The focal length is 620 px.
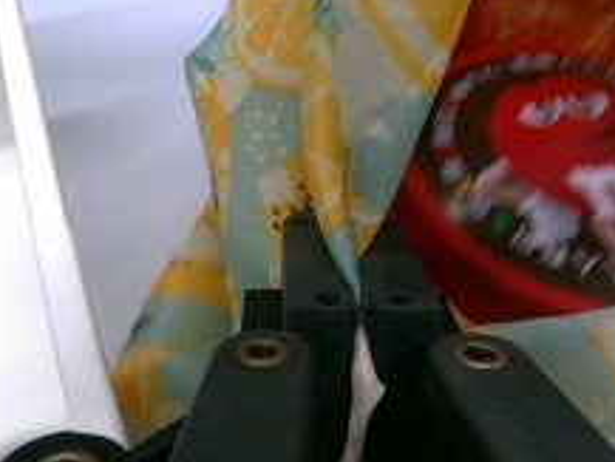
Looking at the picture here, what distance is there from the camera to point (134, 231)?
18.4cm

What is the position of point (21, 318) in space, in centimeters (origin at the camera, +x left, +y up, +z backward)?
(7.7, -2.4, -16.2)

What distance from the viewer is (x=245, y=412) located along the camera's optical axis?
63mm

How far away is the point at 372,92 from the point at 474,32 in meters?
0.052

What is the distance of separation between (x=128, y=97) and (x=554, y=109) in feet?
0.514

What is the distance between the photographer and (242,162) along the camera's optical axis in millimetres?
105

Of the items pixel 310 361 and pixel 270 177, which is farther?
pixel 270 177

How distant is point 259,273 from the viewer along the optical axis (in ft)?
0.348

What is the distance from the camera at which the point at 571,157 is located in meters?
0.103

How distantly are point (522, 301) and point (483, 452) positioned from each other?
0.124 ft

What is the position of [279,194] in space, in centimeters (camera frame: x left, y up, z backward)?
(0.5, 0.6, -10.3)

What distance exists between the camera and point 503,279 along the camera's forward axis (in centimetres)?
9.2

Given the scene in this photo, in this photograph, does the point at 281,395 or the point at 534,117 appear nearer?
the point at 281,395

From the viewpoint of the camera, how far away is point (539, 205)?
3.83 inches

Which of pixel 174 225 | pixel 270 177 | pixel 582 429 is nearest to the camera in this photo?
pixel 582 429

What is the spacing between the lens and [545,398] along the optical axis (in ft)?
0.215

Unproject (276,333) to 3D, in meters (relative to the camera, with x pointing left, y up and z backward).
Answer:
(0.004, -0.013, -0.077)

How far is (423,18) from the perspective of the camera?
88 millimetres

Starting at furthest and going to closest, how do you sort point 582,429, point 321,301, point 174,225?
point 174,225 > point 321,301 > point 582,429

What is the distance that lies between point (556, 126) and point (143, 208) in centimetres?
12.4

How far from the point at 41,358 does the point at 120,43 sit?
5.37 inches

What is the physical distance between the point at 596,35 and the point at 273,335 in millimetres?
97

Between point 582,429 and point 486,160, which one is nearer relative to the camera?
point 582,429
